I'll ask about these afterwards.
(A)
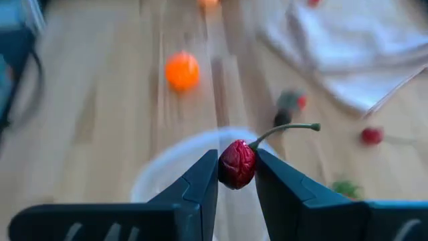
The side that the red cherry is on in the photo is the right.
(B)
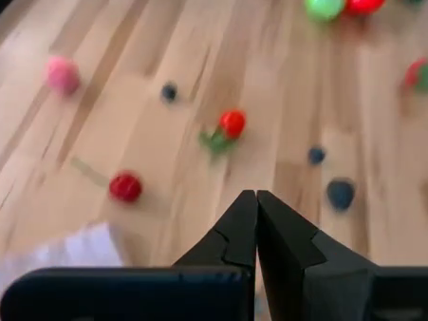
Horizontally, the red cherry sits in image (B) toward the left.
